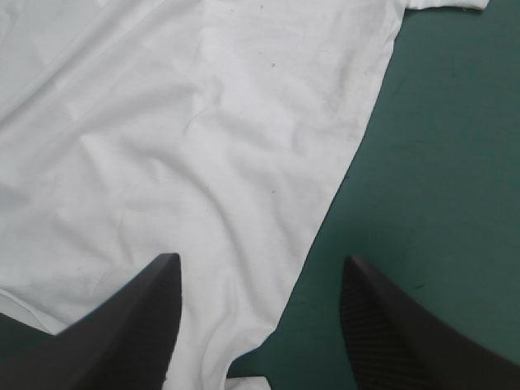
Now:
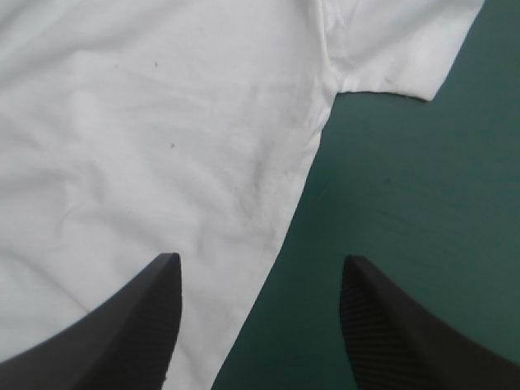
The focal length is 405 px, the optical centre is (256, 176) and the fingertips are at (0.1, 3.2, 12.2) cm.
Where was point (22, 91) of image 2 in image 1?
[165, 31]
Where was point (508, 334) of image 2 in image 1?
out of view
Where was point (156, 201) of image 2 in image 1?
[261, 108]
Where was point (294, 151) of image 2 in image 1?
[372, 54]
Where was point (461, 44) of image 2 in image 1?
out of view
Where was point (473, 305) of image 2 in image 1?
out of view
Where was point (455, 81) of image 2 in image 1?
out of view
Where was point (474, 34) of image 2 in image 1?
out of view
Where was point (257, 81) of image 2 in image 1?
[340, 8]
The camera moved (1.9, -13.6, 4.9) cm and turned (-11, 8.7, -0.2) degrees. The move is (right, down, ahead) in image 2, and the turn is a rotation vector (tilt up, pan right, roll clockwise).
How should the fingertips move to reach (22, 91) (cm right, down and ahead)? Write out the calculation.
Match in image 1: (165, 31)
Lens distortion: small
With the camera's turn undone = (165, 31) rotated by (11, -8.7, 0.2) degrees = (85, -76)
Disparity in y = -76 - 91 = -167 px
Pixels from centre = -76 - 176 = -252 px
Depth = (focal length * move down - pixels from centre * move ahead) / disparity = (405 * (-13.6) - (-252) * 4.9) / (-167) = (-5508 - (-1234.8)) / (-167) = -4273.2 / (-167) = 25.6 cm
Right of the camera ≈ -14.6 cm
Down from the camera ≈ -5.3 cm
From the fingertips = (right, down, depth) - fingertips = (-14.6, -5.3, 25.6) - (0.1, 3.2, 12.2) = (-14.7, -8.5, 13.4) cm
Between the fingers? no
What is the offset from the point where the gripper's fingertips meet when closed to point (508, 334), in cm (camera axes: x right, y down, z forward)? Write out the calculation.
Match in image 1: out of view, so can't triangulate
Depth by eye ≈ 24.2 cm
Right of the camera ≈ 14.8 cm
Down from the camera ≈ 9.3 cm
From the fingertips = (right, down, depth) - fingertips = (14.8, 9.3, 24.2) - (0.1, 3.2, 12.2) = (14.7, 6.1, 12.0) cm
Between the fingers? no
